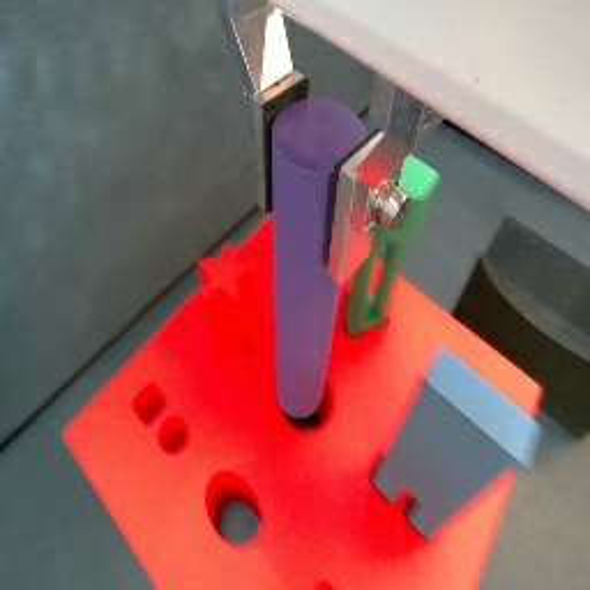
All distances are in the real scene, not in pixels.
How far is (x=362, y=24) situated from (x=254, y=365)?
20.5 cm

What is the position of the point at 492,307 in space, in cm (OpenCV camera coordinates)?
(16.1, 0.6, 28.4)

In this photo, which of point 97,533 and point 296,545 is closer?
point 296,545

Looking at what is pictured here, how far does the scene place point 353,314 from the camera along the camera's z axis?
25.3cm

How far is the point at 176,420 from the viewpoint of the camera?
0.789 ft

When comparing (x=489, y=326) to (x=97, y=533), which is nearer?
(x=97, y=533)

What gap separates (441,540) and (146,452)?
18.1 centimetres

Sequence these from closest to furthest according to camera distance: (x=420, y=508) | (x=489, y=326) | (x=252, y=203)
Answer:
(x=420, y=508), (x=489, y=326), (x=252, y=203)

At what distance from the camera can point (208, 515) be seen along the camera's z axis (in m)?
0.21

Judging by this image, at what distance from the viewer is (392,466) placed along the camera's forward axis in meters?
0.19

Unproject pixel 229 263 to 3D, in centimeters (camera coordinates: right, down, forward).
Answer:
(-3.7, -1.6, 23.0)

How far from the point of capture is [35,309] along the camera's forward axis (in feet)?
0.93

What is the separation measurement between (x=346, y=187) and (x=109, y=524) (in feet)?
0.81

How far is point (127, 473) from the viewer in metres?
0.22

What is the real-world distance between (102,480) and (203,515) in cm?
6.6

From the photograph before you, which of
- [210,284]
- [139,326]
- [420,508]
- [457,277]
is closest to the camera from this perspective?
[420,508]

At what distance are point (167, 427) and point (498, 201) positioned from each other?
39.6cm

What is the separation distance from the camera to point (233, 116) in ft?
1.23

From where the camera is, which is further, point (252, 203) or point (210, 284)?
point (252, 203)

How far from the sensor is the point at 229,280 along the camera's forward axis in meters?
0.22

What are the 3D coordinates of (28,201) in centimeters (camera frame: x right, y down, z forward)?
(-20.2, -5.6, 27.9)

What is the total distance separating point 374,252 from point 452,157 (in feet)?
1.00

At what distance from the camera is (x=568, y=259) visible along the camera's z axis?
12.82 inches
